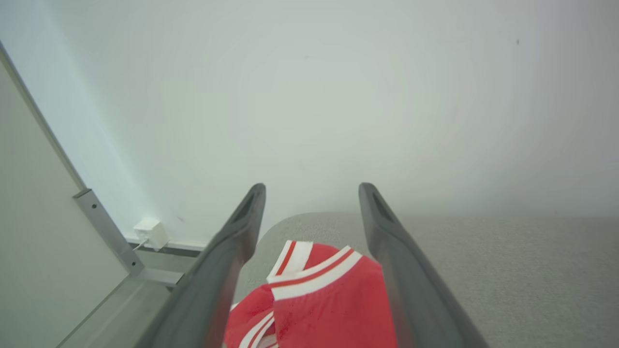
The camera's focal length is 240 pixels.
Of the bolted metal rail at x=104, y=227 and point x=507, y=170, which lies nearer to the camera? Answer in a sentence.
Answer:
In this photo, of the bolted metal rail at x=104, y=227 and point x=507, y=170, the one closer to the camera is point x=507, y=170.
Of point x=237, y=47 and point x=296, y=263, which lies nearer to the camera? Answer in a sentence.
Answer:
In this photo, of point x=237, y=47 and point x=296, y=263, the one closer to the camera is point x=296, y=263.
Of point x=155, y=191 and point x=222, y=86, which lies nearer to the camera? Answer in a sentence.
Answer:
In this photo, of point x=155, y=191 and point x=222, y=86, the one closer to the camera is point x=222, y=86.
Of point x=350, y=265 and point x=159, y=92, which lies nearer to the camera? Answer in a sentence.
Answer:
In this photo, of point x=350, y=265 and point x=159, y=92, the one closer to the camera is point x=350, y=265.
